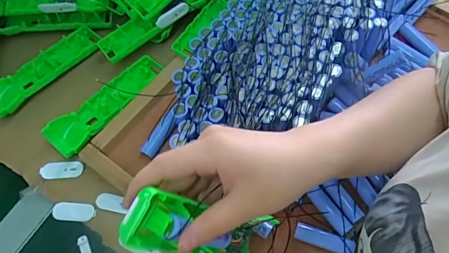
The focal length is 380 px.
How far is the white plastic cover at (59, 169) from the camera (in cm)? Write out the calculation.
Edges: (39, 172), (83, 168)
Real size: about 5.4 cm
Size in the image = sqrt((83 - 39)^2 + (172 - 168)^2) = 44 px
Distance from the camera = focal length * real size / size in the image = 380 * 5.4 / 44 = 46.6 cm
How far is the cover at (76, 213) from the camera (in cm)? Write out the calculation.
Edges: (51, 211), (95, 213)
Real size: about 5.1 cm
Size in the image = sqrt((95 - 51)^2 + (213 - 211)^2) = 44 px
Distance from the camera = focal length * real size / size in the image = 380 * 5.1 / 44 = 44.0 cm
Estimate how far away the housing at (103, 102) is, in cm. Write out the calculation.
Edges: (54, 146), (147, 55)
Real size: about 16.9 cm
Size in the image = sqrt((147 - 54)^2 + (146 - 55)^2) = 130 px
Distance from the camera = focal length * real size / size in the image = 380 * 16.9 / 130 = 49.4 cm
